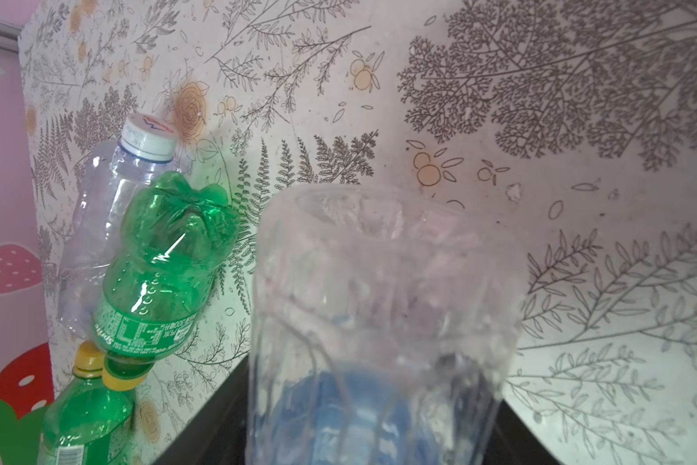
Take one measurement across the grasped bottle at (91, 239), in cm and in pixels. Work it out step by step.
Real size ~ 16.4 cm
Edge pixels: (57, 306), (155, 118)
Size in pixels = sqrt((155 - 57)**2 + (306 - 118)**2) = 212 px
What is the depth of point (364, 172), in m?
0.16
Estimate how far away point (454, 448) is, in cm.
6.5
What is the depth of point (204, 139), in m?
0.23
